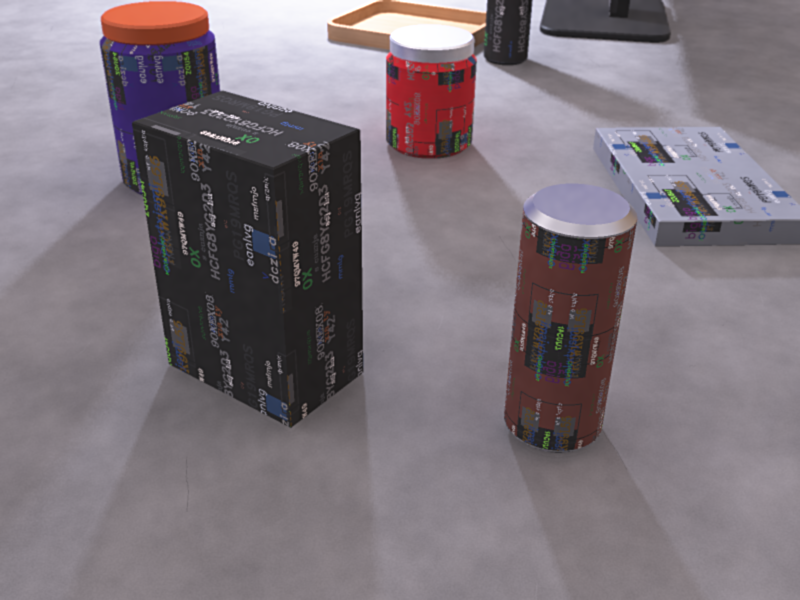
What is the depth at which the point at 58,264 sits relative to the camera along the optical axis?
631 mm

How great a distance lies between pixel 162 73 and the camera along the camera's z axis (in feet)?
2.19

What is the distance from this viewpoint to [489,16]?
103.1 cm

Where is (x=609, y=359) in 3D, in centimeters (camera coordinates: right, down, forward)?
(10.5, 3.0, 44.2)

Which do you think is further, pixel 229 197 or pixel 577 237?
pixel 229 197

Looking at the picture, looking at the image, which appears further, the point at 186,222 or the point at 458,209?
the point at 458,209

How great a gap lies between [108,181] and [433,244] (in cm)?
29.4

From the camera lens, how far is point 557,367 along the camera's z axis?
1.423ft

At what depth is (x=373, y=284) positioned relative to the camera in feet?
2.01

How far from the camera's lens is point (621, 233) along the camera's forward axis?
15.73 inches

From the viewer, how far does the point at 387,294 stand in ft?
1.97

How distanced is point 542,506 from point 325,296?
0.15 meters

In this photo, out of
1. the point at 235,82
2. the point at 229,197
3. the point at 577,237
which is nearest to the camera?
the point at 577,237

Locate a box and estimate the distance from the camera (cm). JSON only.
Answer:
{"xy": [697, 187], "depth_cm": 70.6}

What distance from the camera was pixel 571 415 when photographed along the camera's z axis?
448 mm

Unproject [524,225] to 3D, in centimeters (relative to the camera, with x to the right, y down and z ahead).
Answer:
(5.9, -3.5, 41.7)

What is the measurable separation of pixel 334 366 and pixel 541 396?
4.70 inches

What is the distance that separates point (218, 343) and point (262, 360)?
34 millimetres
